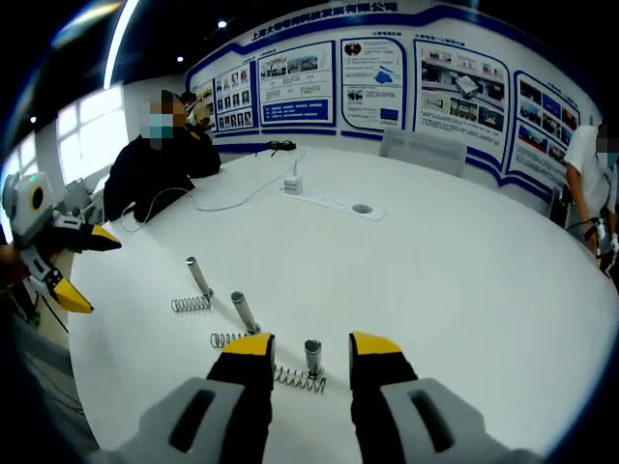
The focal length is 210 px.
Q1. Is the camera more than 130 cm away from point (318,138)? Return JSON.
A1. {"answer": true}

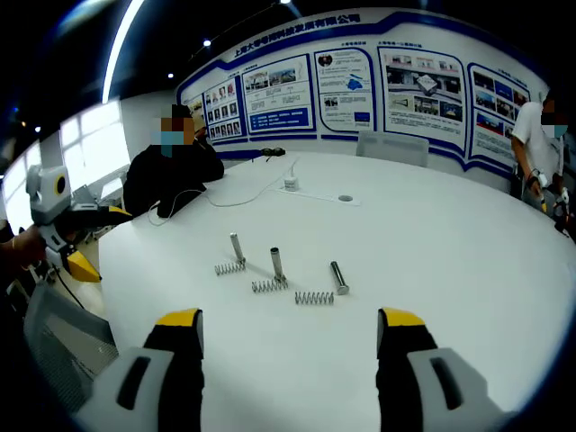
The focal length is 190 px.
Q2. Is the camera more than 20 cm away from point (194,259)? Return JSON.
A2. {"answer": true}

